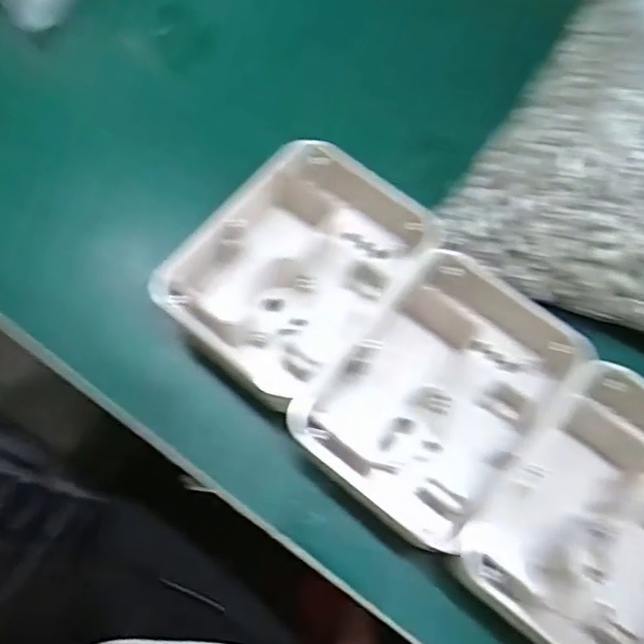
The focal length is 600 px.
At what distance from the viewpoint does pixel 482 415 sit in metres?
0.31

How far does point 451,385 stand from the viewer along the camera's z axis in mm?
320

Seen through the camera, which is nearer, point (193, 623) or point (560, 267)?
point (560, 267)

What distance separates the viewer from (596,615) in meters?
0.28

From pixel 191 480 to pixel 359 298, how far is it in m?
0.13

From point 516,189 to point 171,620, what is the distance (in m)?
0.38

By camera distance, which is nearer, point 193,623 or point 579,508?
point 579,508

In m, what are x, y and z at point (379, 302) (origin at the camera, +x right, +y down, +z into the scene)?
(0.031, -0.010, 0.319)

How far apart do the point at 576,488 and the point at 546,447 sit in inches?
0.95

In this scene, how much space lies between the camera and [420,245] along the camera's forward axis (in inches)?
12.42

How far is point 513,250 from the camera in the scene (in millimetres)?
327

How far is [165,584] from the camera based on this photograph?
0.44 metres

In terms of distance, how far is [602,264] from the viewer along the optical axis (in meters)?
0.30

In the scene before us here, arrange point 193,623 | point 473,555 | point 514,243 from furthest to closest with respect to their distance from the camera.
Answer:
point 193,623, point 514,243, point 473,555

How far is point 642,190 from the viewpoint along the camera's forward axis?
0.29 metres

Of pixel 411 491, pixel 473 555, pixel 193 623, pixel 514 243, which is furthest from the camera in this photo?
pixel 193 623

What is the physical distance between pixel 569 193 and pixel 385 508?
0.18m

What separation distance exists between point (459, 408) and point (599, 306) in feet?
0.31

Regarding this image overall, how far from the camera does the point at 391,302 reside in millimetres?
316

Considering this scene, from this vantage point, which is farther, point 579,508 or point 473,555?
point 579,508

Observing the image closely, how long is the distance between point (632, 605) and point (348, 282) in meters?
0.21

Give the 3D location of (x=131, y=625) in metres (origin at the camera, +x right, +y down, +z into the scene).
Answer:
(-0.138, 0.220, 0.430)

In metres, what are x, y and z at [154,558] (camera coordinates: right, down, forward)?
(-0.126, 0.178, 0.447)
